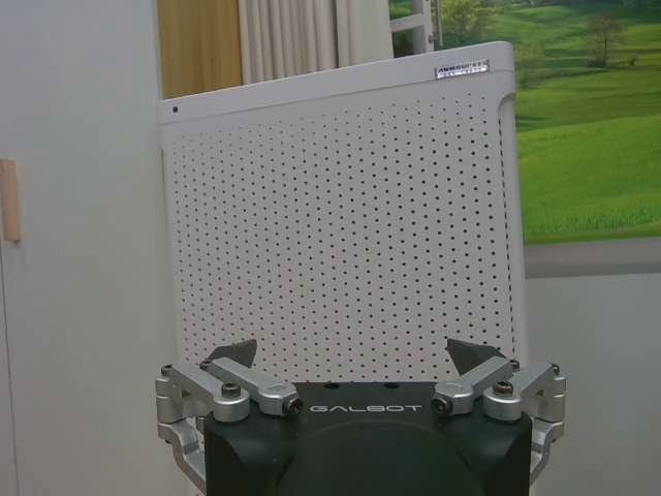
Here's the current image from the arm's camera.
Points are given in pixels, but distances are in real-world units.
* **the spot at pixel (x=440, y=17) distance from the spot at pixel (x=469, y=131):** 692mm.
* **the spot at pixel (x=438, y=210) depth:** 557mm.
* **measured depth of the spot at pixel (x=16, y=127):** 792mm.
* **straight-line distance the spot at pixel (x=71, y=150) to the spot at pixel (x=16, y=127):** 147mm.
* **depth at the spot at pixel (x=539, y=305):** 1019mm.
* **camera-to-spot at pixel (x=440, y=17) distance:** 1052mm.
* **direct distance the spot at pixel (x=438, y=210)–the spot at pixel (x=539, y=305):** 625mm.
